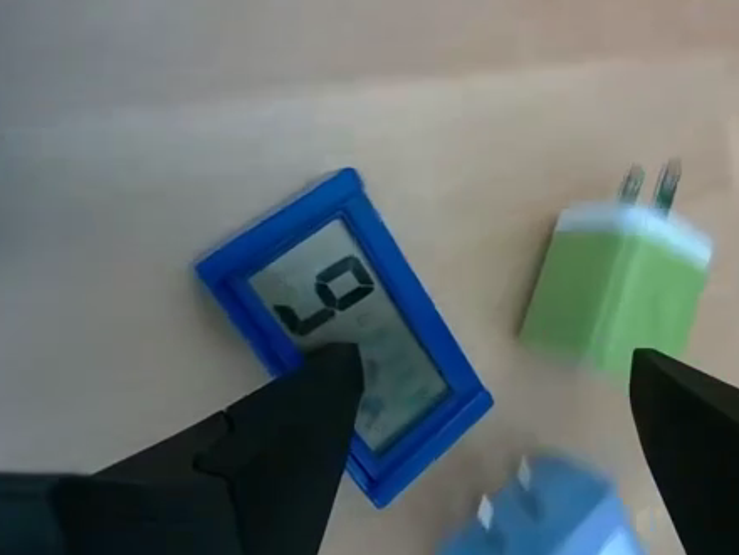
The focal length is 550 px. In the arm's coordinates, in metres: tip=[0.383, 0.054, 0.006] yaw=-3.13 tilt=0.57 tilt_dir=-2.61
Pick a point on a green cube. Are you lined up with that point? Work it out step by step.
Green cube: at (620, 295)
Going straight down, the gripper lands at: (463, 359)
Error right in the image ≈ 0.033 m
Error up in the image ≈ 0.014 m
Image right, in the arm's axes = (cos(yaw), sin(yaw)) = (cos(-3.13), sin(-3.13)) = (-1.000, -0.012)
Image up, in the arm's axes = (-sin(yaw), cos(yaw)) = (0.012, -1.000)
Move = error right · image right + error up · image up = 0.033 · (-1.000, -0.012) + 0.014 · (0.012, -1.000) = (-0.033, -0.014) m
Goal = tip + move = (0.383, 0.054) + (-0.033, -0.014) = (0.350, 0.040) m
Length of the move = √((-0.033)² + (-0.014)²) = 0.036 m
Lined up (within 0.02 m)? 0.036 ≥ 0.02, so no
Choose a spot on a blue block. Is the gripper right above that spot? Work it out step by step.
Blue block: at (343, 327)
Going straight down, the gripper lands at: (463, 359)
Error right in the image ≈ -0.027 m
Error up in the image ≈ 0.009 m
Image right, in the arm's axes = (cos(yaw), sin(yaw)) = (cos(-3.13), sin(-3.13)) = (-1.000, -0.012)
Image up, in the arm's axes = (-sin(yaw), cos(yaw)) = (0.012, -1.000)
Move = error right · image right + error up · image up = -0.027 · (-1.000, -0.012) + 0.009 · (0.012, -1.000) = (0.027, -0.009) m
Goal = tip + move = (0.383, 0.054) + (0.027, -0.009) = (0.410, 0.045) m
Length of the move = √(0.027² + (-0.009)²) = 0.028 m
Lined up (within 0.02 m)? 0.028 ≥ 0.02, so no
